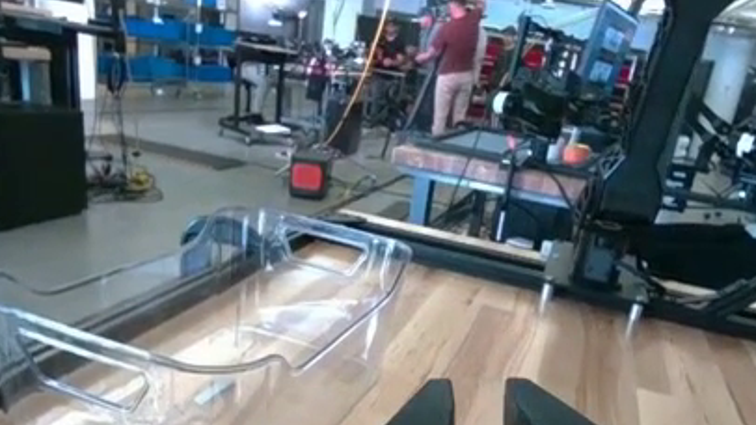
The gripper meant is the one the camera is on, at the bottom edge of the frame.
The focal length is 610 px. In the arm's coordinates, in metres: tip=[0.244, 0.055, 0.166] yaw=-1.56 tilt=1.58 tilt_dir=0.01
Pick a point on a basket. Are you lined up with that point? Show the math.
Basket: pixel (174, 401)
Going straight down, the gripper lands: below the picture
Error right in the picture ~ -0.117 m
Error up in the picture ~ 0.154 m
Picture right, in the arm's axes = (cos(yaw), sin(yaw)) = (cos(-1.56), sin(-1.56)) = (0.011, -1.000)
Picture up, in the arm's axes = (-sin(yaw), cos(yaw)) = (1.000, 0.011)
Move = error right * picture right + error up * picture up = -0.117 * (0.011, -1.000) + 0.154 * (1.000, 0.011) = (0.153, 0.119) m
New position = tip + move = (0.244, 0.055) + (0.153, 0.119) = (0.397, 0.174) m
Length of the move = sqrt(0.153**2 + 0.119**2) = 0.194 m
Lined up (within 0.02 m)? 0.194 >= 0.02, so no
